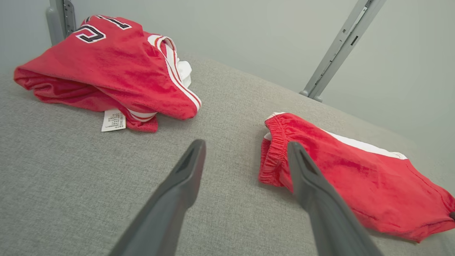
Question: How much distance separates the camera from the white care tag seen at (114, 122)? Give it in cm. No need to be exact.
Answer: 23cm.

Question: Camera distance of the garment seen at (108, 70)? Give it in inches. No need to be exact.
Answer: 8in.

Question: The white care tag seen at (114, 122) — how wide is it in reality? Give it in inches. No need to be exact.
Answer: 1in.

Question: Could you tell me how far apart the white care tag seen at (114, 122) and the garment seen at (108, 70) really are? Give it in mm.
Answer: 57mm.

